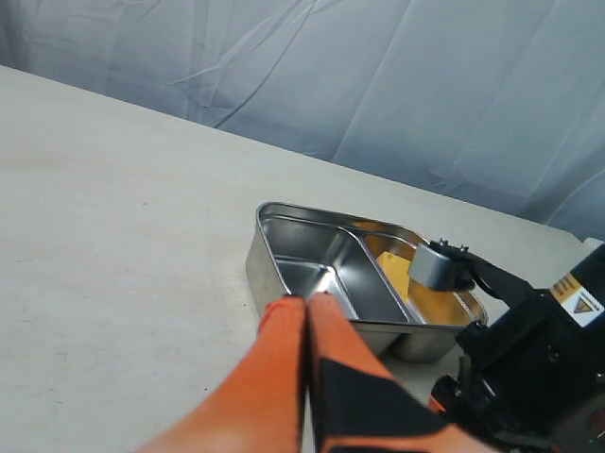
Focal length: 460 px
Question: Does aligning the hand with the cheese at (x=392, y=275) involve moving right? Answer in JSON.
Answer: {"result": true}

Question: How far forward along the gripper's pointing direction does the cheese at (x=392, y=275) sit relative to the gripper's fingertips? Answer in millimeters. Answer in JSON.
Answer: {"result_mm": 333}

